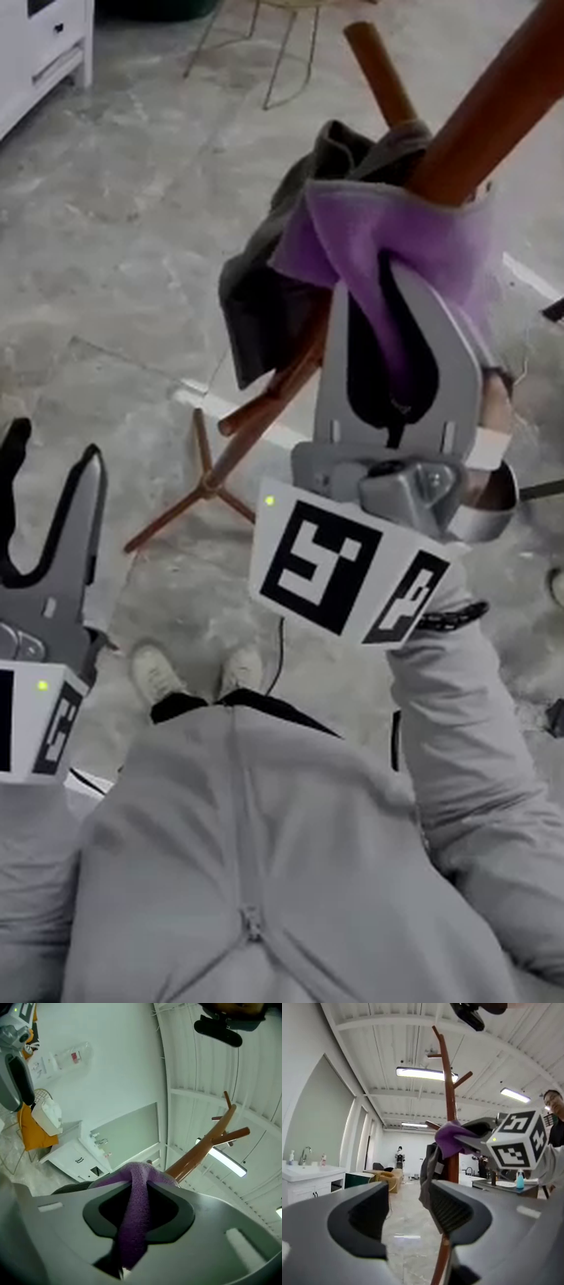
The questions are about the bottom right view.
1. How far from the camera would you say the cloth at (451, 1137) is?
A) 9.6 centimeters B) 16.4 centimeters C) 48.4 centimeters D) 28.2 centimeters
D
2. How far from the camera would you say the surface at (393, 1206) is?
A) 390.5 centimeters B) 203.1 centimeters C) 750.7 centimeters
B
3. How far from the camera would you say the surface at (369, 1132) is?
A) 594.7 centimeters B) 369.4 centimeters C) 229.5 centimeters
B
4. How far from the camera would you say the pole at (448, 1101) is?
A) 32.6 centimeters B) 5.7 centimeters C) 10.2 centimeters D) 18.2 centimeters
A
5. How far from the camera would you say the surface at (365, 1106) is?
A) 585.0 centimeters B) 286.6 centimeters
B
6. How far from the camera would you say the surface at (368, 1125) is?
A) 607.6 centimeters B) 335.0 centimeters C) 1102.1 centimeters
B
